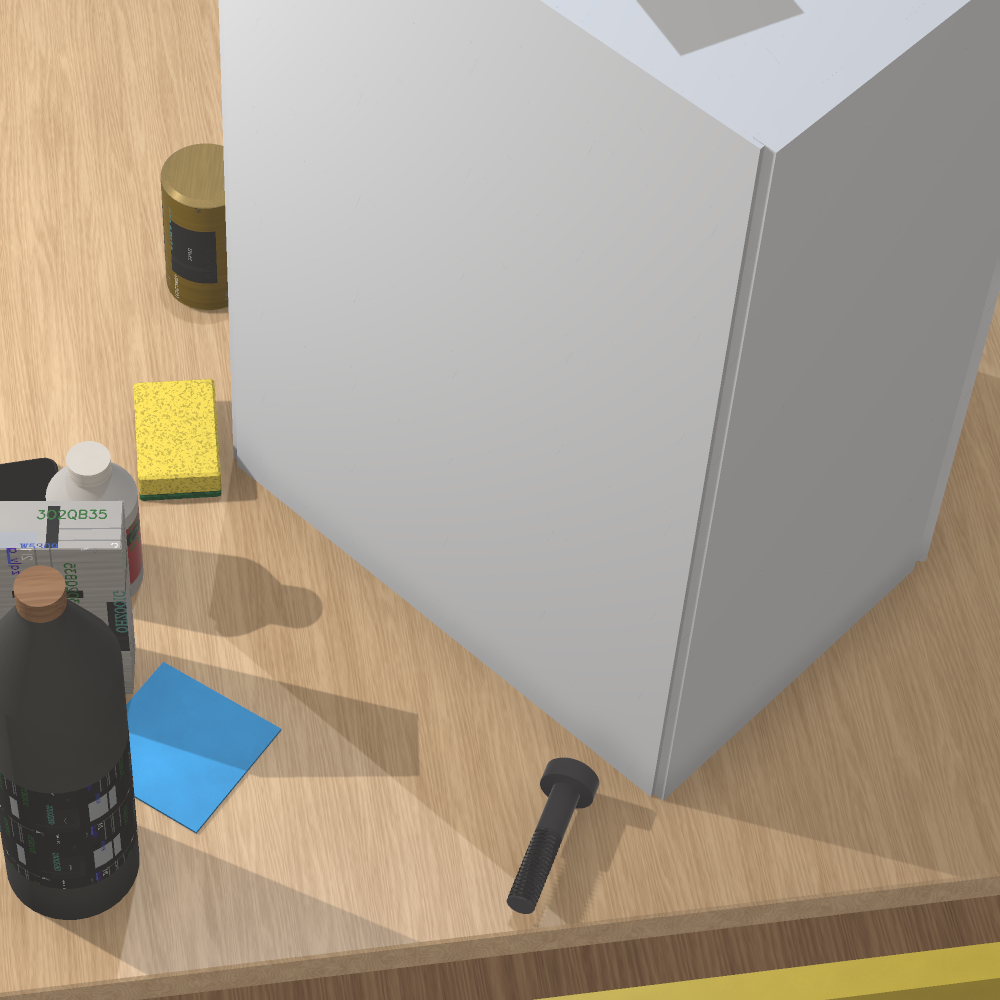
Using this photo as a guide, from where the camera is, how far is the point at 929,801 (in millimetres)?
2041

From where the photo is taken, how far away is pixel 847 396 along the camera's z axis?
1.84 meters

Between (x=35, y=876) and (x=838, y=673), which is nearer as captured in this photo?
(x=35, y=876)

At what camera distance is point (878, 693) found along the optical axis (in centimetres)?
209.4

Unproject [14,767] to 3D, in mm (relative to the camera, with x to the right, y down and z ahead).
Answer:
(-296, 163, 1816)

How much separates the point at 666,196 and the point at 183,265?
0.70 m

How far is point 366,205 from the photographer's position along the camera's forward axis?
6.060 ft

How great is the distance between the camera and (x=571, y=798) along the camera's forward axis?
199.7 centimetres

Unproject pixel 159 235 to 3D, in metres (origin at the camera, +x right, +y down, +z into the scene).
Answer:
(-0.266, -0.207, 2.326)

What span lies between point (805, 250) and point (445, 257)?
0.27 meters

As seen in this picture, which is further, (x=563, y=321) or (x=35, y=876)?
(x=35, y=876)

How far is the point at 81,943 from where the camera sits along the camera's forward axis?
1941mm

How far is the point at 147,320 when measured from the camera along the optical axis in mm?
2272

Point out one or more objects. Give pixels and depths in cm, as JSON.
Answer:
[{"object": "can", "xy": [195, 226], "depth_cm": 220.2}, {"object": "sponge", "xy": [177, 440], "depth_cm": 216.6}]

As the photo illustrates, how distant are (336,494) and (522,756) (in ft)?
0.75

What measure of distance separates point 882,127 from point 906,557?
0.57 meters

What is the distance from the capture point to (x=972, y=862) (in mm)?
2013

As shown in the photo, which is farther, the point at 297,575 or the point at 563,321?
the point at 297,575
